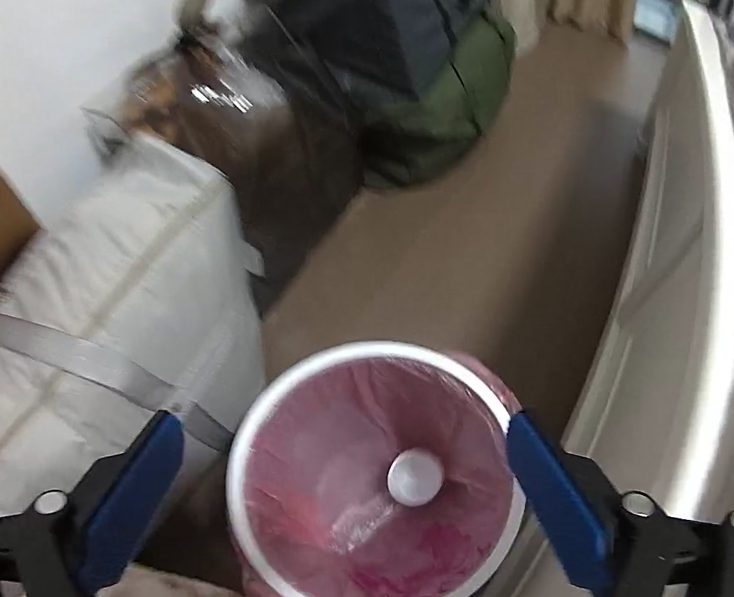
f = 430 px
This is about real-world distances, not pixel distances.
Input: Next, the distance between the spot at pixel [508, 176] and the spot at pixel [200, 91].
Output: 68.3 centimetres
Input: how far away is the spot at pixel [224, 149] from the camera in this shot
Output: 49.8 centimetres
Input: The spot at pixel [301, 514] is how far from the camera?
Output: 45.0 centimetres
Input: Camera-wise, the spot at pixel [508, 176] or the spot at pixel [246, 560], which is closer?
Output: the spot at pixel [246, 560]
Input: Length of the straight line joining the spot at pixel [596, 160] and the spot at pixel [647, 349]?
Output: 73.9 centimetres
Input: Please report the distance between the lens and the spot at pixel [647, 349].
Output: 38.8 centimetres
